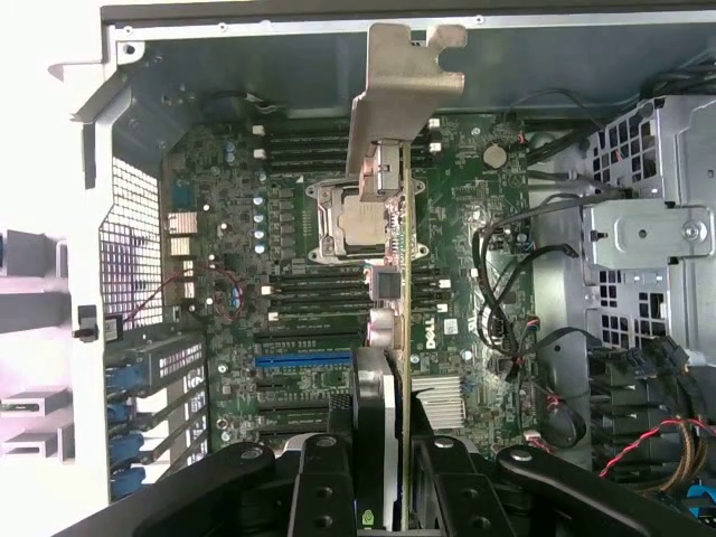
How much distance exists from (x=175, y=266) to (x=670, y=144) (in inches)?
15.30

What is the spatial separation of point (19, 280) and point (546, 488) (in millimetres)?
448

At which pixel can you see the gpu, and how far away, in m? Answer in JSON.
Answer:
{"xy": [399, 281], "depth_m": 0.136}

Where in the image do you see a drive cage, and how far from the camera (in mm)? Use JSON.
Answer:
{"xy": [649, 246], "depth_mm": 306}

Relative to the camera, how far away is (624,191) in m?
0.331

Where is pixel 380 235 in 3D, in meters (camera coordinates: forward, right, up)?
(0.376, 0.020, 0.033)

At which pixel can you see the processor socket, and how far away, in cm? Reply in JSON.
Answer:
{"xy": [352, 218], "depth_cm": 37.5}

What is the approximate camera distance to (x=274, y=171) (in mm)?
380

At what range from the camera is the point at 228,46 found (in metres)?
0.247

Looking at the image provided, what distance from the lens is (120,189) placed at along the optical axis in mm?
280

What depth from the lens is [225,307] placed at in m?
0.379

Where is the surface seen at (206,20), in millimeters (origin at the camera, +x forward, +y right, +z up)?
(232, -80, 135)

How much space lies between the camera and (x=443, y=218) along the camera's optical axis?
1.259 ft

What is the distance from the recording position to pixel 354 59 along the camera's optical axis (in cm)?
28.0

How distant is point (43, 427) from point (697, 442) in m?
0.515

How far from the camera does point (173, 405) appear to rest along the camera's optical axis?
1.002 feet

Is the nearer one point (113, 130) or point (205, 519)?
point (205, 519)

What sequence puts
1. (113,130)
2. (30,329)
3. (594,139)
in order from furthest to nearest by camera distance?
(594,139) > (30,329) > (113,130)

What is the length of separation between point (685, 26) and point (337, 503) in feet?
1.030

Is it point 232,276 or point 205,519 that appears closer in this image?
point 205,519
